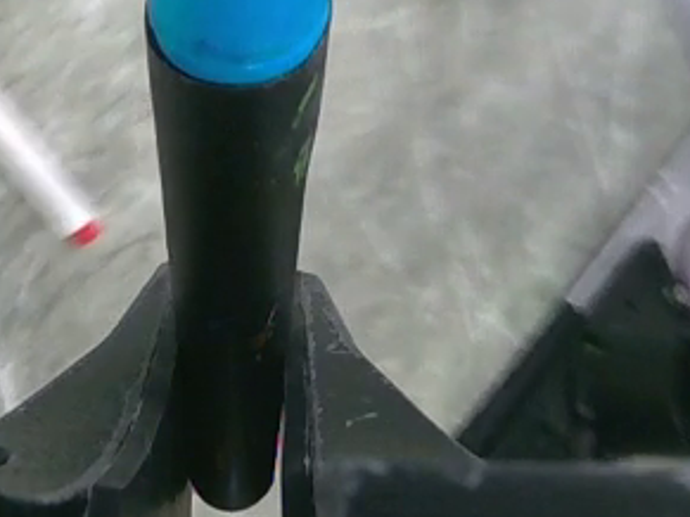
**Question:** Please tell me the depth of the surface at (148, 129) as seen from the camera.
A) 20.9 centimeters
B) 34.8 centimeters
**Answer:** B

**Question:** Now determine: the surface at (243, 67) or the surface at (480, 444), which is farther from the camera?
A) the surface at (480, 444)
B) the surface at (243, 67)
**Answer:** A

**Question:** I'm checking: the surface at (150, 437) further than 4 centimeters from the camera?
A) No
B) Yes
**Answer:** B

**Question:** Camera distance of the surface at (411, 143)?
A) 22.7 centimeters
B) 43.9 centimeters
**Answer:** B

